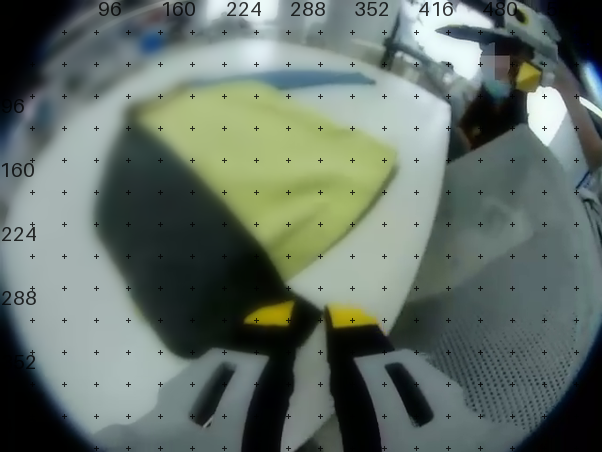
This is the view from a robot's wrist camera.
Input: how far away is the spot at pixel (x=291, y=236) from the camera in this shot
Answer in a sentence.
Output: Its depth is about 14.3 centimeters.
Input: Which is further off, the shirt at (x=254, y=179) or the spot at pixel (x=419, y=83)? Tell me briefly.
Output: Farther: the spot at pixel (x=419, y=83)
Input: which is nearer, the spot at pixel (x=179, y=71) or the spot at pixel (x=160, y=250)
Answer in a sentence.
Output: The spot at pixel (x=160, y=250) is the nearer one.
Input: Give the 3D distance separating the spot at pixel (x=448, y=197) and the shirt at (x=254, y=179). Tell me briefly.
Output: Approximately 25.1 centimeters.
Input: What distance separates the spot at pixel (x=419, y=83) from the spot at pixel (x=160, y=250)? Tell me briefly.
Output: Around 245.9 centimeters.
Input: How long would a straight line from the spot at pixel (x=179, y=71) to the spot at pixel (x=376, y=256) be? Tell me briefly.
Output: About 69.8 centimeters.
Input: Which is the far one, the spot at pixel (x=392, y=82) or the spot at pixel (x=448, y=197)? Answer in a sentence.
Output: The spot at pixel (x=392, y=82) is deeper.
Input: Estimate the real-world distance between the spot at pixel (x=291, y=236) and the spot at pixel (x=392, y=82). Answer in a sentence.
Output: I'd say 61.6 centimeters.
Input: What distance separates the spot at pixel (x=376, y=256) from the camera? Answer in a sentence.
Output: It's about 15.4 centimeters away.
